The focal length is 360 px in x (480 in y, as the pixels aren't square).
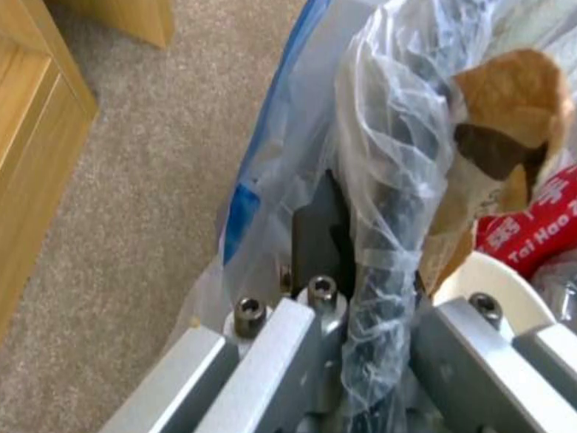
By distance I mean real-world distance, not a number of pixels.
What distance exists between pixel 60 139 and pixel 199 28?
190mm

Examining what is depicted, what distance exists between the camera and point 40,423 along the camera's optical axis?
336mm

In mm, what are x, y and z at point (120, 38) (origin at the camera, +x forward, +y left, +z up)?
(433, 201, 160)

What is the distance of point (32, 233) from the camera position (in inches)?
13.80

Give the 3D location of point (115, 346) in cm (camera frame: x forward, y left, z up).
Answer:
(35.8, 16.7, -9.5)

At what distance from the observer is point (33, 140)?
12.61 inches

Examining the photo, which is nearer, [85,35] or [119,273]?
[119,273]

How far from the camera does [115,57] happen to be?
0.427 metres

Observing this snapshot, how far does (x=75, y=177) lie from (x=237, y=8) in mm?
247

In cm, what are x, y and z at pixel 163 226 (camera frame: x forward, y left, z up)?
(39.0, 13.3, -0.8)

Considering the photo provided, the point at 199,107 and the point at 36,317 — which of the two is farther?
the point at 199,107

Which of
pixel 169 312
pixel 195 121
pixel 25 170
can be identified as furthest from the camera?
pixel 195 121

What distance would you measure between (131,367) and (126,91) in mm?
229

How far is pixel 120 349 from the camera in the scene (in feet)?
1.176

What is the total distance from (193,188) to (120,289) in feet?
0.351

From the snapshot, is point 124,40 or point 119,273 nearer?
point 119,273

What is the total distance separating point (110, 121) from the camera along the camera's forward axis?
408 mm

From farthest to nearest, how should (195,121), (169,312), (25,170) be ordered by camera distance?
(195,121)
(169,312)
(25,170)

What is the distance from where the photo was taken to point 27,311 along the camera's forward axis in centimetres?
35.4

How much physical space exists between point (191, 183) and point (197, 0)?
0.189 metres

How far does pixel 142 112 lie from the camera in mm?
416

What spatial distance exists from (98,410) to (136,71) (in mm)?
276

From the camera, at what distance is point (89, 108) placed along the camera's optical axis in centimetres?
39.1
